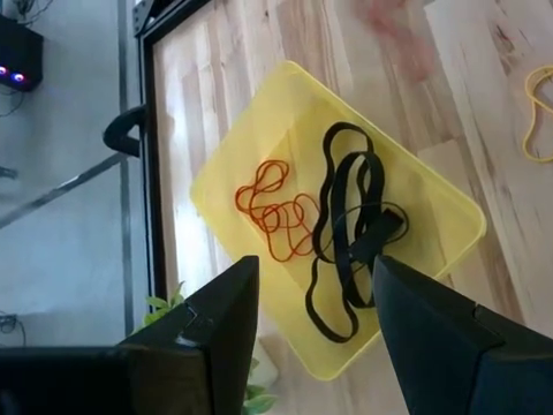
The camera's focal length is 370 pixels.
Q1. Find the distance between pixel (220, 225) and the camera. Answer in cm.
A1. 46.8 centimeters

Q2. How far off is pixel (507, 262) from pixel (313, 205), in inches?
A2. 7.4 inches

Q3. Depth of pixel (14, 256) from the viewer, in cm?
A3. 283.3 centimeters

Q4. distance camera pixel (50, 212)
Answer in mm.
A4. 2632 millimeters

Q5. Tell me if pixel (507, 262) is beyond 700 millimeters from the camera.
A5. No

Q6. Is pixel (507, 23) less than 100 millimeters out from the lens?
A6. No

